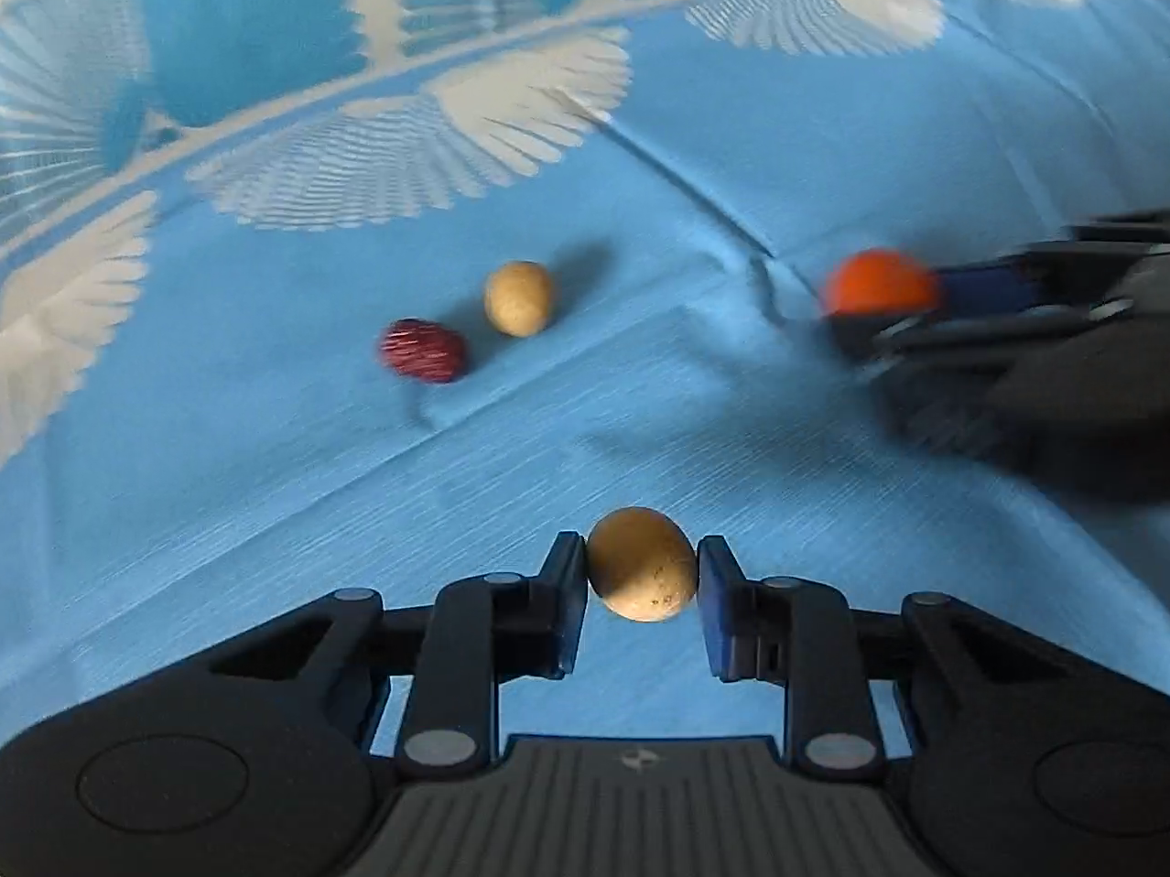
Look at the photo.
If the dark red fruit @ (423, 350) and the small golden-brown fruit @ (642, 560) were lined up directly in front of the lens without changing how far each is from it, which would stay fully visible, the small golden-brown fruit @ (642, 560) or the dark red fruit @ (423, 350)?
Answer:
The small golden-brown fruit.
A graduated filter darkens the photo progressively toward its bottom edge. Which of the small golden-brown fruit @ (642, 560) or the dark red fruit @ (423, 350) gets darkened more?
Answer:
The small golden-brown fruit.
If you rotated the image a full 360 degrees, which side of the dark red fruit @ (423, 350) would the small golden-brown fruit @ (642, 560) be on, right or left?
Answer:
Right.
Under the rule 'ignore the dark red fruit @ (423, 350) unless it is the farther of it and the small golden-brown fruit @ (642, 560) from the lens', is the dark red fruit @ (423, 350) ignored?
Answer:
No.
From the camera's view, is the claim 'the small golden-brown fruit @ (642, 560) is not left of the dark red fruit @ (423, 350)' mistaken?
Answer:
No.
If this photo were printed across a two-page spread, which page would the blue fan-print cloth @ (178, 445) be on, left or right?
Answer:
Left.
